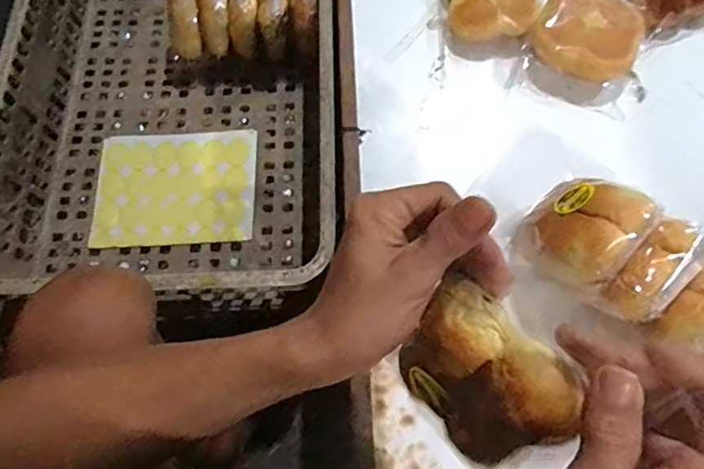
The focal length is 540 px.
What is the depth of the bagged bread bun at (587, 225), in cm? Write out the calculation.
Endpoints: (627, 186), (555, 280)
True size ≈ 10.2 cm
Apparent size = sqrt((627 - 555)^2 + (280 - 186)^2) = 118 px
Depth = focal length * true size / apparent size = 540 * 10.2 / 118 = 46.7 cm
